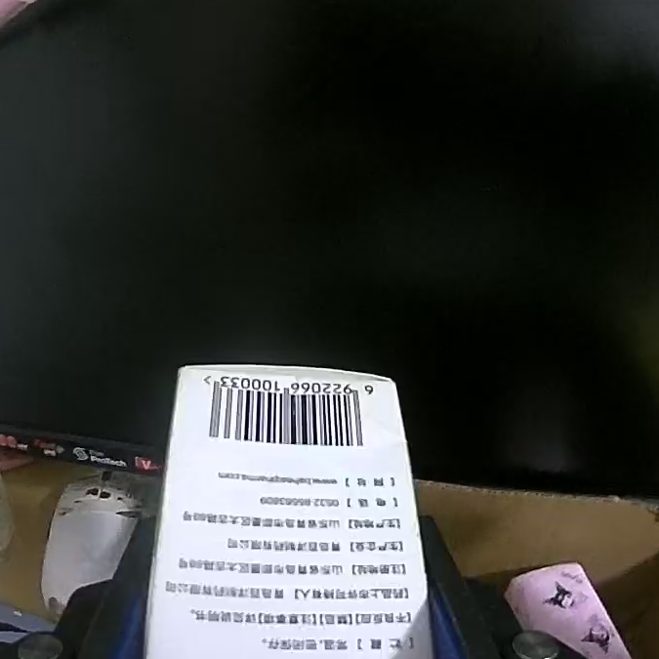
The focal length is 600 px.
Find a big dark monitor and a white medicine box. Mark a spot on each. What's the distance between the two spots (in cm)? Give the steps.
Big dark monitor: at (471, 110), depth ~ 17.0 cm
White medicine box: at (285, 569), depth ~ 9.4 cm
Difference in the image plane ~ 12.9 cm
Depth difference = 17.0 - 9.4 = 7.6 cm
Distance = sqrt(difference in the image plane**2 + depth difference**2) = sqrt(12.9**2 + 7.6**2) = 15.0 cm
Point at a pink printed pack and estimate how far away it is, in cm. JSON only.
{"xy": [573, 613], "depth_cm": 22.6}
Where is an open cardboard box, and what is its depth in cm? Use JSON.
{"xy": [578, 520], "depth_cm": 24.7}
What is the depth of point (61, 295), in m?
0.225
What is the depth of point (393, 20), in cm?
15.6
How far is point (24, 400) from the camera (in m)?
0.259
